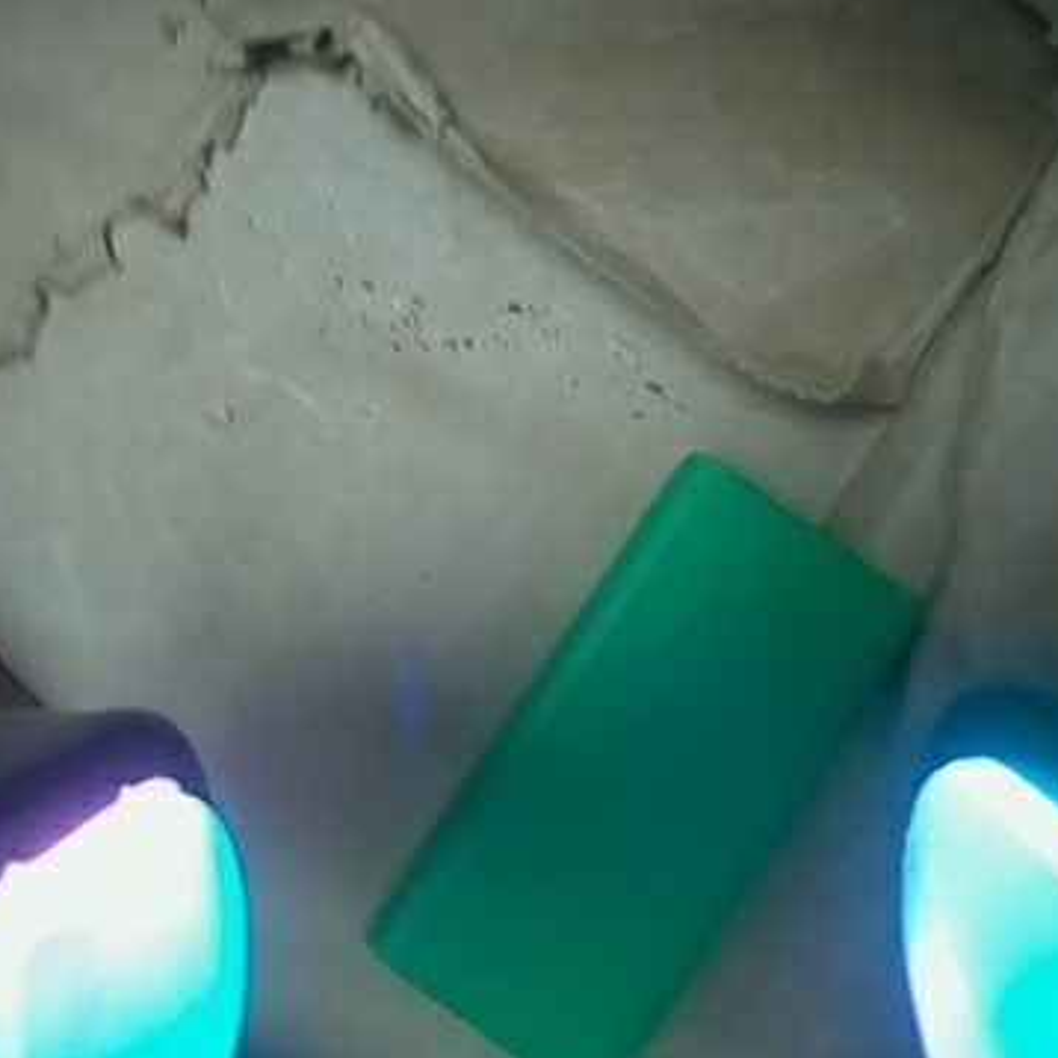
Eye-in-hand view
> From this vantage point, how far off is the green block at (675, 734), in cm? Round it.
About 10 centimetres.
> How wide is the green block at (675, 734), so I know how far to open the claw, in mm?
About 31 millimetres, judging by the image.
